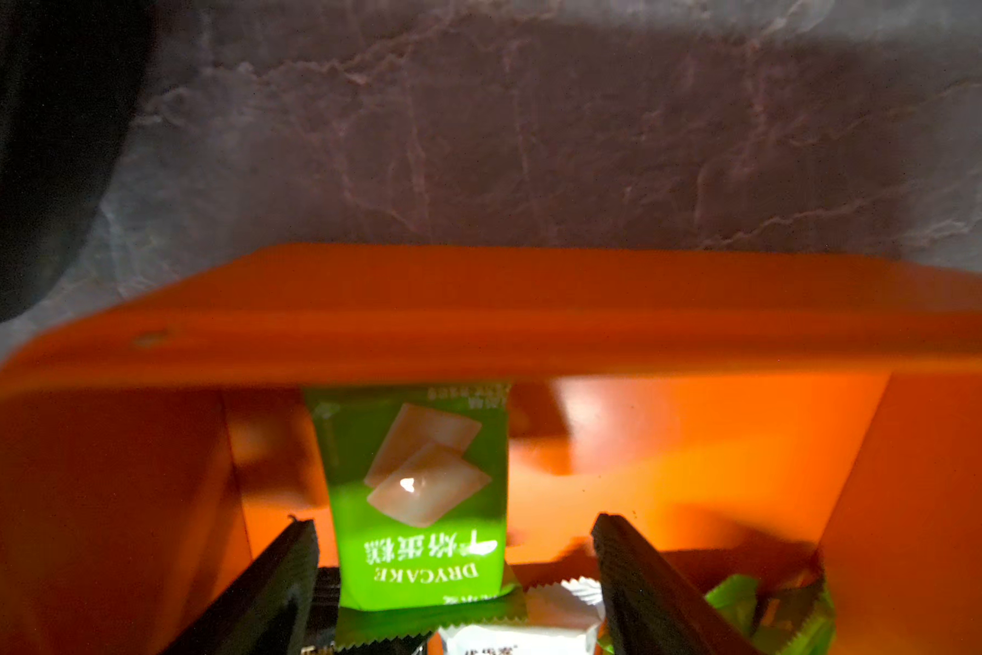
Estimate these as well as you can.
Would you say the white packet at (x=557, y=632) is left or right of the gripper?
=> For the white packet at (x=557, y=632), it's right.
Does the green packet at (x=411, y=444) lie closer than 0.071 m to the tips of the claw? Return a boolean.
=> true
